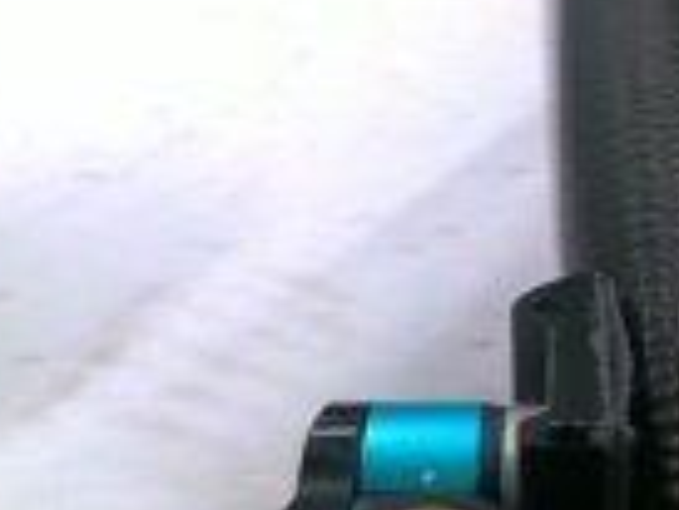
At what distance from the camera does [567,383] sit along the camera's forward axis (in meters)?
0.09

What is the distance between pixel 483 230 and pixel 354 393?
0.245ft

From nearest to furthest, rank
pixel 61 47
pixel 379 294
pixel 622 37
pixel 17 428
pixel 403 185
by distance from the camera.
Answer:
pixel 622 37, pixel 17 428, pixel 379 294, pixel 403 185, pixel 61 47

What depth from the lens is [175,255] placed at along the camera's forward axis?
10.31 inches

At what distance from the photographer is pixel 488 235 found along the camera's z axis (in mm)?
283

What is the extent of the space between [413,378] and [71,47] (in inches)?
6.30

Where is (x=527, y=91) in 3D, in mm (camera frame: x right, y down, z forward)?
(63, -54, 356)

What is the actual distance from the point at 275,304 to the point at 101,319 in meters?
0.04

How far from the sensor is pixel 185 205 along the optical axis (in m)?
0.28

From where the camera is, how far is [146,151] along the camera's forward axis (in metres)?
0.30

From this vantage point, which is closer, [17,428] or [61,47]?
[17,428]

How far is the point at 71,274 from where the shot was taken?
251mm

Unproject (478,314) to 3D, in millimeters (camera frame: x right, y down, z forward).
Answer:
(33, 14, 256)

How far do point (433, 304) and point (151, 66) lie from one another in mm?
125

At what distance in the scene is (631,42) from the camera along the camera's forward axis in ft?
0.53

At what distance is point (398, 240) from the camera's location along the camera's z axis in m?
0.28

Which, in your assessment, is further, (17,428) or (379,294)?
(379,294)

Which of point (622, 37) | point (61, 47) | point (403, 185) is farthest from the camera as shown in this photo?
point (61, 47)

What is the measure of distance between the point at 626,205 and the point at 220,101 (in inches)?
7.94

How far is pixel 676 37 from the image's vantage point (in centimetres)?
16.2

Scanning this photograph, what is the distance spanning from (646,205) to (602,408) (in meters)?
0.06

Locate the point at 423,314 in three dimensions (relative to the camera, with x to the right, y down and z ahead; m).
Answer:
(0.020, 0.014, 0.253)

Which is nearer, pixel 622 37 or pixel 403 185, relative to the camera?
pixel 622 37
